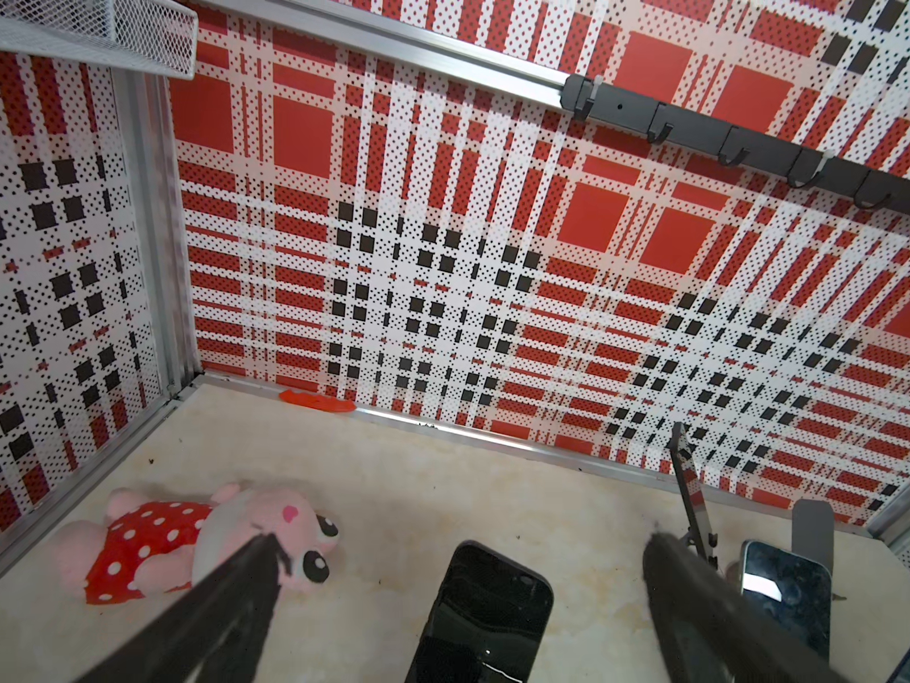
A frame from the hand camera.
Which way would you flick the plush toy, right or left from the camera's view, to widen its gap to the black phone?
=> left
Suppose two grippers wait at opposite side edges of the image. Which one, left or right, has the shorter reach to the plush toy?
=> left
